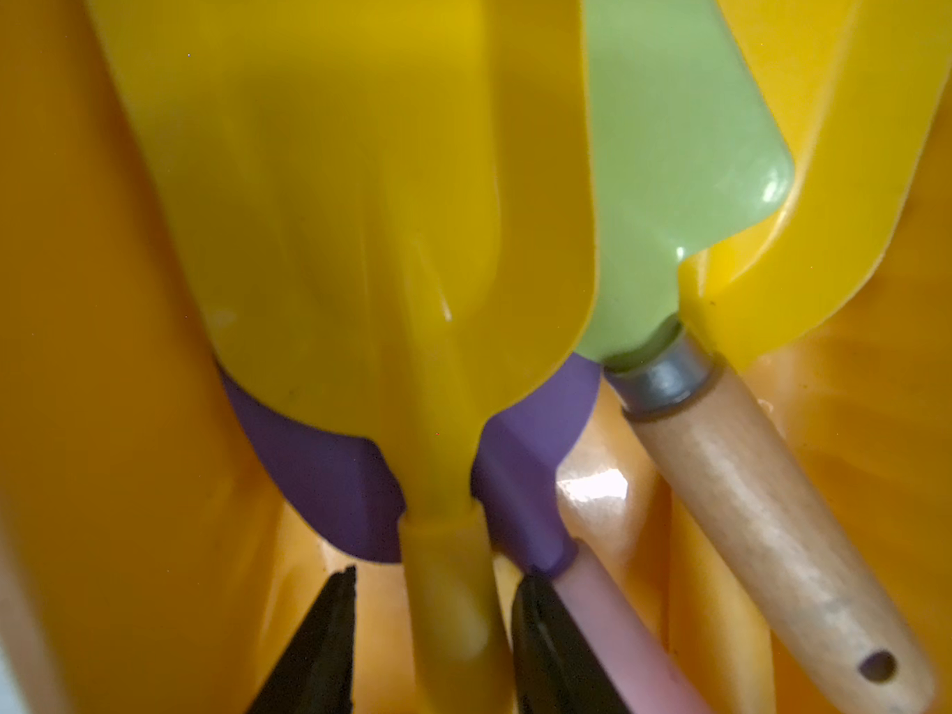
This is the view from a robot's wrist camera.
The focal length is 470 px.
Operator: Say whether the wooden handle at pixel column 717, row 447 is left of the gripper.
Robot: No.
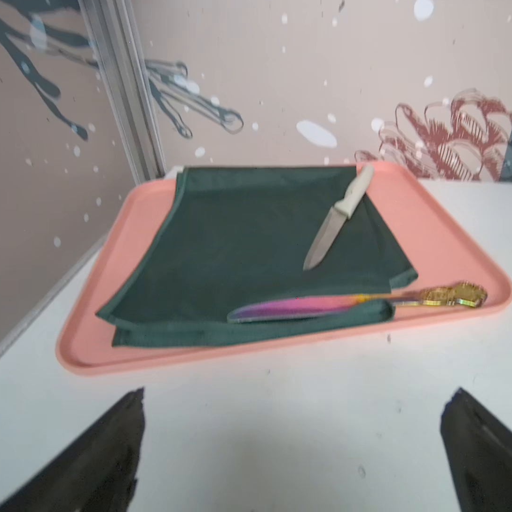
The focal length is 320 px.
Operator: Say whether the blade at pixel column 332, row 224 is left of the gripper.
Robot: No.
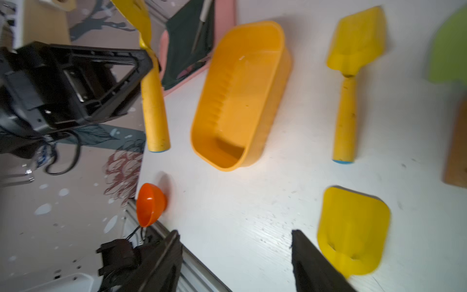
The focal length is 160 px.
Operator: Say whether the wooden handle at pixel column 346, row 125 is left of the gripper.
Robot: No.
